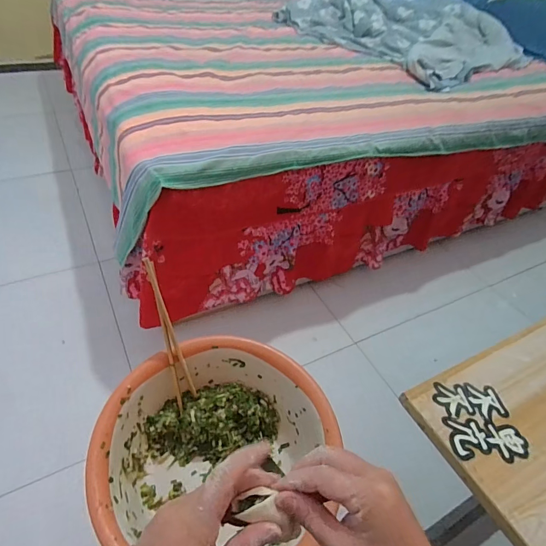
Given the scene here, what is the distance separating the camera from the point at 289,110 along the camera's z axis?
91.1 centimetres

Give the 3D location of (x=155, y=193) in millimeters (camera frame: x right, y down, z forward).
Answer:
(-223, -149, 675)

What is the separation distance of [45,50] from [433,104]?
2343mm

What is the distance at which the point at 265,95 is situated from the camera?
3.218ft

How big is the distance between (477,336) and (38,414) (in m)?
1.264

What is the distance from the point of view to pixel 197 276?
87.5cm

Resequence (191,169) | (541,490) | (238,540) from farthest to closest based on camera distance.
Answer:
(191,169) > (541,490) > (238,540)

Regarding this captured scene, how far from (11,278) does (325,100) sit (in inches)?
45.36

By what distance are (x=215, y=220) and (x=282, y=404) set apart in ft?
1.418

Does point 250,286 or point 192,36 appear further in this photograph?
point 192,36

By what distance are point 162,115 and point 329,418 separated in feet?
2.310

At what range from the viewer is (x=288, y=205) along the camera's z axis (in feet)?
2.876

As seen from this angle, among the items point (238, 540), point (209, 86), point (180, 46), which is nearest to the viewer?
point (238, 540)

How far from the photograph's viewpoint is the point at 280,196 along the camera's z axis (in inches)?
33.46

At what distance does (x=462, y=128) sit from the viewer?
3.370ft

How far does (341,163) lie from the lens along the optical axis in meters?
0.876

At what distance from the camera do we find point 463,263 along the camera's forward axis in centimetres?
135.5

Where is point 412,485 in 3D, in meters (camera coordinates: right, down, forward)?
(0.338, 0.517, 0.890)

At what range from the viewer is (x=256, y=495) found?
10.52 inches

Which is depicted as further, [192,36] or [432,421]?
[192,36]

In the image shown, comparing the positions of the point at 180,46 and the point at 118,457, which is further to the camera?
the point at 180,46

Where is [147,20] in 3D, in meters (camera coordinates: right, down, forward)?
(-0.478, -0.956, 1.362)

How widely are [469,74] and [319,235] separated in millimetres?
836
